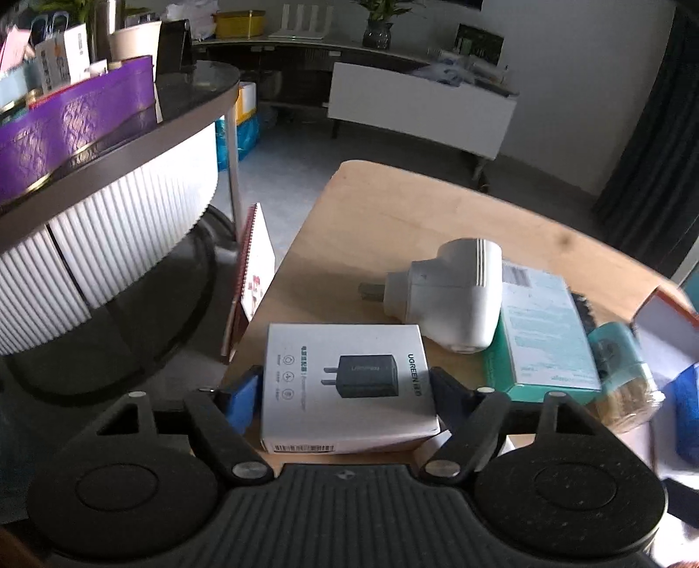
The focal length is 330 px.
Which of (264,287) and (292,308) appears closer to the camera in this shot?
(292,308)

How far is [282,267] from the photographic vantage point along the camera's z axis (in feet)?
0.727

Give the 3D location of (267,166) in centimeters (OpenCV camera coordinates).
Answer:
(-28.8, -47.5, 105.9)

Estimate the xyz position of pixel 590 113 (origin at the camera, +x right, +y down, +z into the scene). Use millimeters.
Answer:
(1109, -865, 1007)

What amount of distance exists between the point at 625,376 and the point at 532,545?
18.6cm

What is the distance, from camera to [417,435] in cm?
12.5

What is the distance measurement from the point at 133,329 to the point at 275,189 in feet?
2.204

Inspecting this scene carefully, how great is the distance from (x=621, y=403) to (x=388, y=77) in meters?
1.036

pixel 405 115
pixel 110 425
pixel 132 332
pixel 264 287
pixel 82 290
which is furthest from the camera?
pixel 405 115

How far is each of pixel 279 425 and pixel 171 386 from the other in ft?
1.628

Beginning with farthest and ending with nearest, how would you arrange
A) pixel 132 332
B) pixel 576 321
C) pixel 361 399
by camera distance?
1. pixel 132 332
2. pixel 576 321
3. pixel 361 399

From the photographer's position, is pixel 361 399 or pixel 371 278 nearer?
pixel 361 399

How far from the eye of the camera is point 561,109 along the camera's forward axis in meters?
1.059

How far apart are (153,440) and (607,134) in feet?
5.913

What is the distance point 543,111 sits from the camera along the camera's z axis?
1.108 metres

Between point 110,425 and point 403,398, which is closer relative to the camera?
point 110,425

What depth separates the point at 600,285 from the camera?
27.6 cm

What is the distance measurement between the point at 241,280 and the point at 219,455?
1.440ft

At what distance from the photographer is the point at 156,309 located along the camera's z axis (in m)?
0.599

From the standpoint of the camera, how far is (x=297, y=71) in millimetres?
1127

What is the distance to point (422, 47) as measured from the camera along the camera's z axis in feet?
3.374

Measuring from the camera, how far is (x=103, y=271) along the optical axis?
0.314m

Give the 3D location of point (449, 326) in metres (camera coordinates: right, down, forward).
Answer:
(0.053, 0.013, 0.168)
